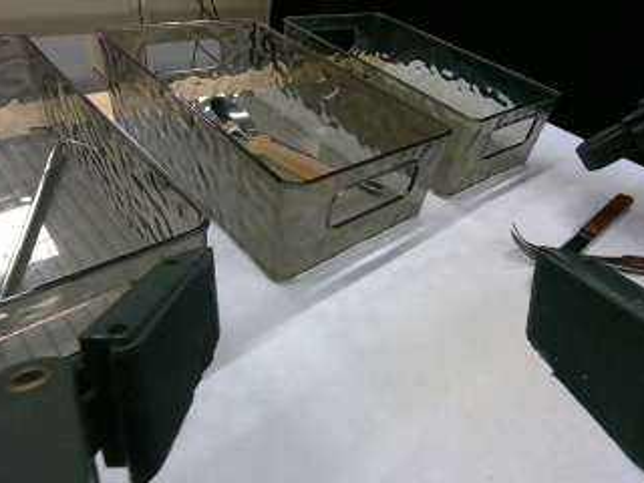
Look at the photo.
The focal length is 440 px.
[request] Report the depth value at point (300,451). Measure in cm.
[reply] From the viewpoint of this photo, point (300,451) is 20.3 centimeters away.
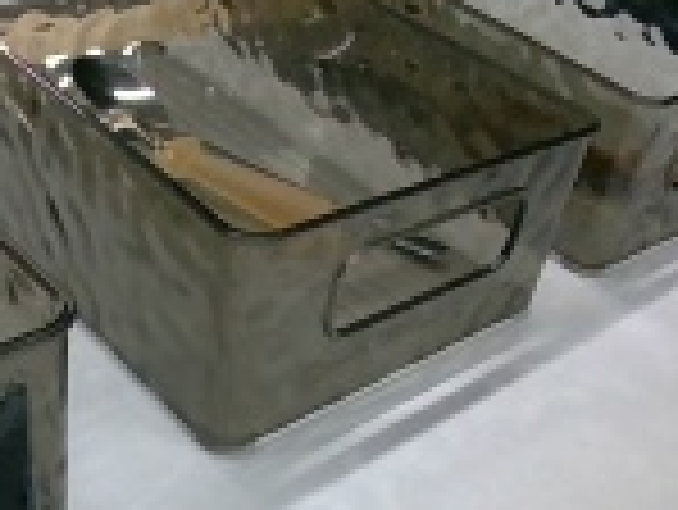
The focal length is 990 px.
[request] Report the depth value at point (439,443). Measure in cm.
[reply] From the viewpoint of this photo, point (439,443) is 30.4 centimeters away.
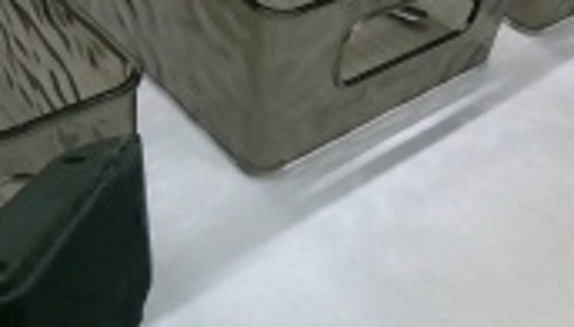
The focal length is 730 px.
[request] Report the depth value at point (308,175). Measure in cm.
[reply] From the viewpoint of this photo, point (308,175) is 28.7 centimeters away.
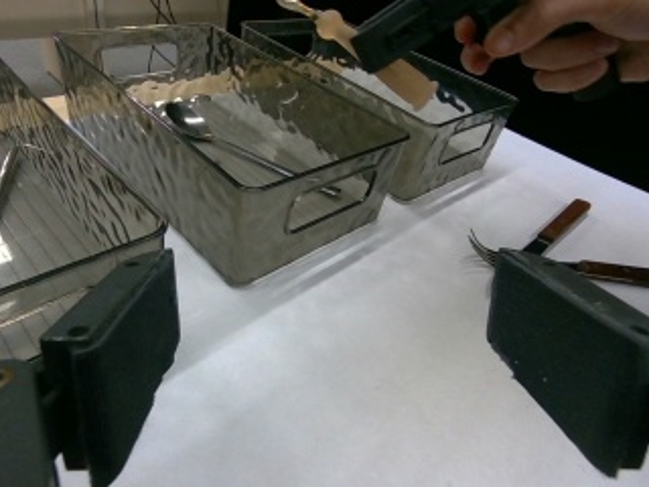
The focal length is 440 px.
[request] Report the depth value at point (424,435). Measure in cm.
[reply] From the viewpoint of this photo, point (424,435) is 22.8 centimeters away.
